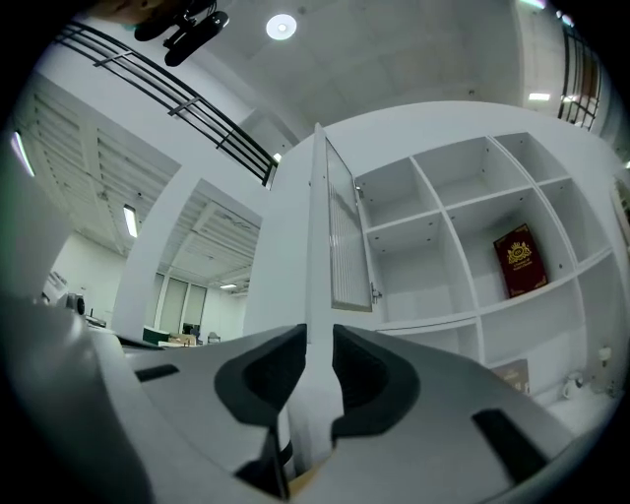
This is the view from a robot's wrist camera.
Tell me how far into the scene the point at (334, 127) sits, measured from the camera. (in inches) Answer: Approx. 66.8 in.
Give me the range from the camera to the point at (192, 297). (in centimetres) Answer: Approx. 498.4 cm.
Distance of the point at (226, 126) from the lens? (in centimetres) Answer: Approx. 175.2 cm.
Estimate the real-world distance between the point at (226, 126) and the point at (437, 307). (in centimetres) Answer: Approx. 321.6 cm.
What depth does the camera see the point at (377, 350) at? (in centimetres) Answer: Approx. 7.0 cm.
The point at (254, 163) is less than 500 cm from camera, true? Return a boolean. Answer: True
